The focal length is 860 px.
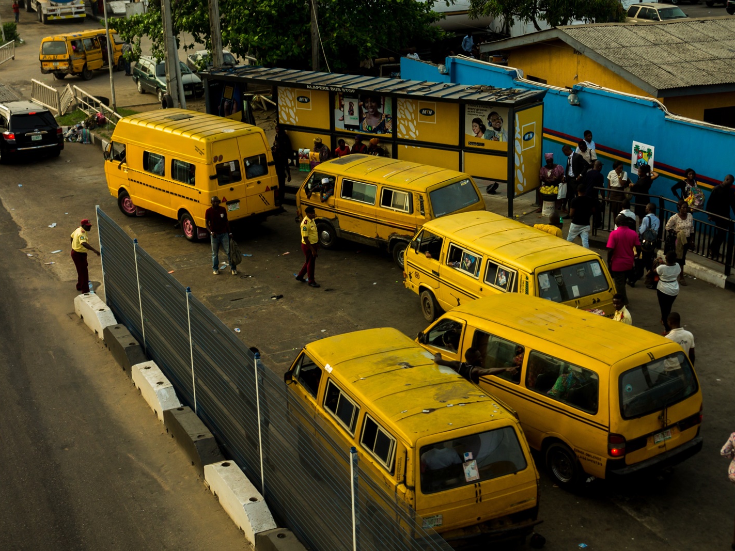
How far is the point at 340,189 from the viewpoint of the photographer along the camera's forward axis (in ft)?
59.7

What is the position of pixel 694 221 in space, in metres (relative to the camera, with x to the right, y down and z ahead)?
(6.56, -1.08, 17.31)

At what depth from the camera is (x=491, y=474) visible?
8257 mm

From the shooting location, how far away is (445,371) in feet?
31.0

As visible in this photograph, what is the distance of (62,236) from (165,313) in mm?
10380

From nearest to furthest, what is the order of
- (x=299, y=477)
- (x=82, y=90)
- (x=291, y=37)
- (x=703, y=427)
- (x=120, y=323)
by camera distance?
(x=299, y=477)
(x=703, y=427)
(x=120, y=323)
(x=291, y=37)
(x=82, y=90)

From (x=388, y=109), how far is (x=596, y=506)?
13.5m

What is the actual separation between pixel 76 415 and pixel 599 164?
11.5 meters

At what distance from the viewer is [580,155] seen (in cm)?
1943

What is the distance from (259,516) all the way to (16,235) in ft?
47.3

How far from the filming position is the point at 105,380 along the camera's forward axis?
12.7 m

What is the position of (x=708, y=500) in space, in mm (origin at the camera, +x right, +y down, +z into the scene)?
(3881, 2560, 9799)

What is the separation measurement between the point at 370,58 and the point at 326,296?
16.5 m

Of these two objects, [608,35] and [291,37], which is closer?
[608,35]

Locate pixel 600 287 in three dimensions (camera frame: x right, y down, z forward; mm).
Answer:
(3452, 176, 12787)

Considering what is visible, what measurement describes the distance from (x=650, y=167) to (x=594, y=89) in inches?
132

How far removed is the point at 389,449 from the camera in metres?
8.23

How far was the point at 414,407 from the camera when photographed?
334 inches

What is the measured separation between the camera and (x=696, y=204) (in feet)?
57.6

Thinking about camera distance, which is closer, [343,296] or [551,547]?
[551,547]

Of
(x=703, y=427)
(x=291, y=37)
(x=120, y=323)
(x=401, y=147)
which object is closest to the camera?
(x=703, y=427)

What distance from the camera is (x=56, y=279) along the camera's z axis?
58.6 feet

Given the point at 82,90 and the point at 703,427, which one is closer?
the point at 703,427
